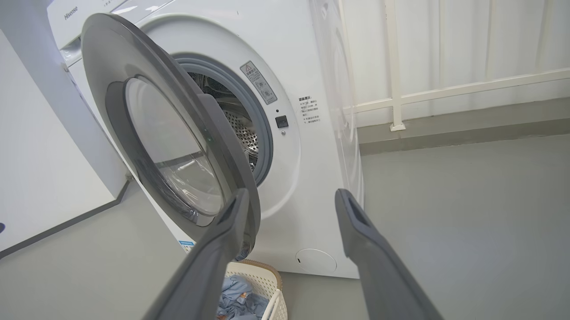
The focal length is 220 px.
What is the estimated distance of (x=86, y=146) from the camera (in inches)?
52.51

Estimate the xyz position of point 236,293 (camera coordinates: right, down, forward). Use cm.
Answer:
(-10.9, 30.9, 49.4)

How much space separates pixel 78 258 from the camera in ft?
3.21

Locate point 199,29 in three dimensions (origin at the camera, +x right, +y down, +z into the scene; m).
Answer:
(-0.141, -0.216, 0.358)

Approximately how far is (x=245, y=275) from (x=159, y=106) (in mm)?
438

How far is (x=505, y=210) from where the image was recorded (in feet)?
1.85

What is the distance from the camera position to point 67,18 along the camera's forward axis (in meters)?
0.43

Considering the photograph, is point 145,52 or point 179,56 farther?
point 179,56

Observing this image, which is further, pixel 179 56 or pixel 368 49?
pixel 368 49

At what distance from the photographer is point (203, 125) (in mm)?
230

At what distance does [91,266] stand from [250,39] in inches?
45.54

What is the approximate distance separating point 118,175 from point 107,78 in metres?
1.50

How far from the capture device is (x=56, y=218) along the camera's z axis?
51.28 inches

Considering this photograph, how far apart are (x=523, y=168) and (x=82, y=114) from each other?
7.578ft

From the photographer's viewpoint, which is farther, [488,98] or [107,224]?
[107,224]

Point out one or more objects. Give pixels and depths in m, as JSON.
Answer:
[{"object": "washing machine", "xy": [311, 146], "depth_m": 0.385}, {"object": "steel drum", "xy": [242, 129], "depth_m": 0.461}, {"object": "white wall panel", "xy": [40, 155], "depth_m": 1.198}, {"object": "cream basket", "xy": [256, 270], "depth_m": 0.510}, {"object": "clothes", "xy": [238, 298], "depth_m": 0.491}, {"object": "white railing", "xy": [445, 93], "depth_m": 0.910}]

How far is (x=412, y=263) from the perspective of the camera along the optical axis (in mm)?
519

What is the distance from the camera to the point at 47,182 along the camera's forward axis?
124.0 centimetres
